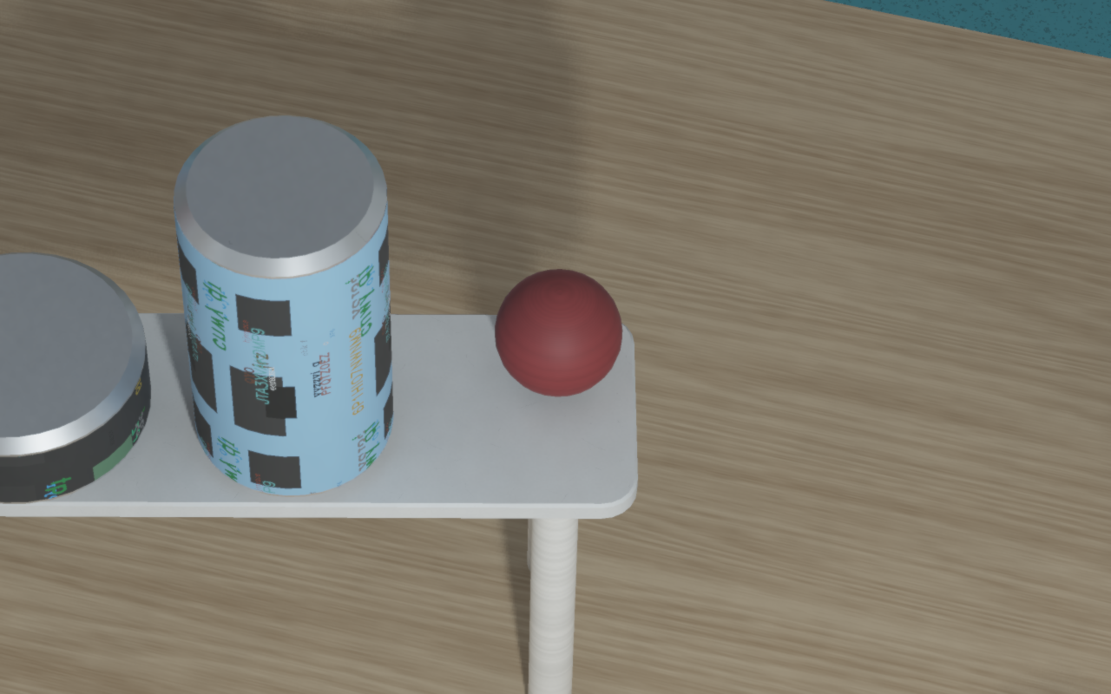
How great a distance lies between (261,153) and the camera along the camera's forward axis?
3.751 feet

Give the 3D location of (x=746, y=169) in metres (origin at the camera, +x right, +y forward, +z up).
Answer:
(0.077, 1.487, 0.072)

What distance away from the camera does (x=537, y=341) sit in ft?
3.97

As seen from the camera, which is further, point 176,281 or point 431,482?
point 176,281

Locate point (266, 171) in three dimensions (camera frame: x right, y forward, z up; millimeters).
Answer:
(-89, 1139, 54)

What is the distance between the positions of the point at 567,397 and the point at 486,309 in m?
0.20

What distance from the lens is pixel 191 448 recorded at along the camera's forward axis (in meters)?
1.22

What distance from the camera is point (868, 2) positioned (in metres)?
2.66

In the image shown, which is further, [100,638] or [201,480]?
[100,638]

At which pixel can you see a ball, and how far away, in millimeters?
(558,332), 1208 millimeters

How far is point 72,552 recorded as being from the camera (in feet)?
4.48

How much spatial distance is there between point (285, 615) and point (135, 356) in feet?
0.58

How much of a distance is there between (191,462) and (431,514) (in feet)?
0.27

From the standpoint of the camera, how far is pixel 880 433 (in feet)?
4.61

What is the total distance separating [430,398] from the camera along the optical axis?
1239 millimetres

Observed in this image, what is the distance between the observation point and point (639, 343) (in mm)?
1431

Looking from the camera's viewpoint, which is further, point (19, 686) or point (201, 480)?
point (19, 686)

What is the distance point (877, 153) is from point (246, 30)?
10.50 inches
